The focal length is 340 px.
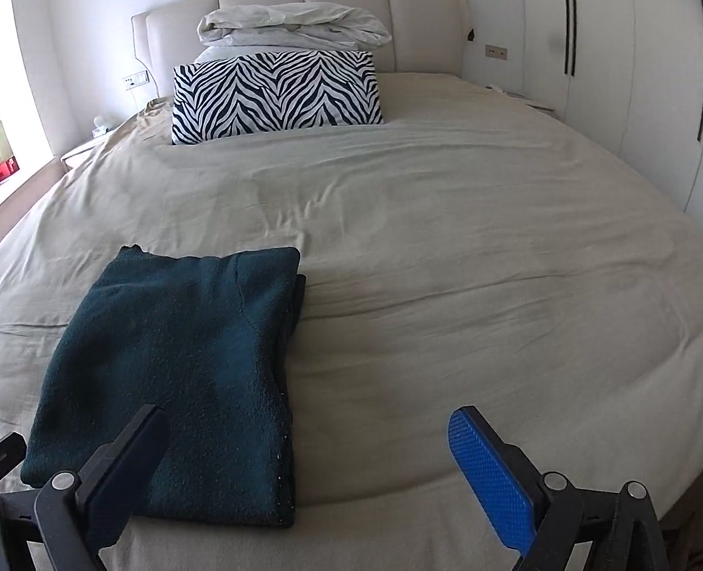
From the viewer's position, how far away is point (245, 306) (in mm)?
279

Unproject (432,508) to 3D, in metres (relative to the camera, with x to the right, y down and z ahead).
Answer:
(0.057, 0.141, 0.179)

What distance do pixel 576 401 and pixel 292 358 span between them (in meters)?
0.25

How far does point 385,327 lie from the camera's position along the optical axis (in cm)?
29.7

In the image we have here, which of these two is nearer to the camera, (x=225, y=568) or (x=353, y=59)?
(x=225, y=568)

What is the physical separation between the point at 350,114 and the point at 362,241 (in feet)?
1.88

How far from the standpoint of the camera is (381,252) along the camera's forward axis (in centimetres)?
38.0

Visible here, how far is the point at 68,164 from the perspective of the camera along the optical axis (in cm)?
135.1

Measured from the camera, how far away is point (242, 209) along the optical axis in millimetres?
468

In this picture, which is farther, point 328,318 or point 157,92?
point 157,92

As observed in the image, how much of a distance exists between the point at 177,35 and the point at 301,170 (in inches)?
62.70

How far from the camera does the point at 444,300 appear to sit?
1.056 ft

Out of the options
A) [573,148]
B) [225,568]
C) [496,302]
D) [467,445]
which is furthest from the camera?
[573,148]

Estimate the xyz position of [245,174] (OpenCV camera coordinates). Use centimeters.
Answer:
(-18.4, -20.1, 56.5)

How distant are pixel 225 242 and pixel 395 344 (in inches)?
9.90

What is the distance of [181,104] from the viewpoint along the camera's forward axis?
2.555 feet

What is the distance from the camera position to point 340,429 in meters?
0.23

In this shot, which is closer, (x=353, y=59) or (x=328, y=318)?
(x=328, y=318)

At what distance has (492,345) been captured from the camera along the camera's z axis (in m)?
0.28

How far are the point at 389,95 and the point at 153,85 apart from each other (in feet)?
4.78

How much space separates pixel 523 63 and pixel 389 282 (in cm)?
248.3

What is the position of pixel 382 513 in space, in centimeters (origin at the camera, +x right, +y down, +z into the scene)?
(2.4, 14.2, 17.8)

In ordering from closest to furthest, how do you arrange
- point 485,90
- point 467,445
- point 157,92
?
point 467,445, point 485,90, point 157,92
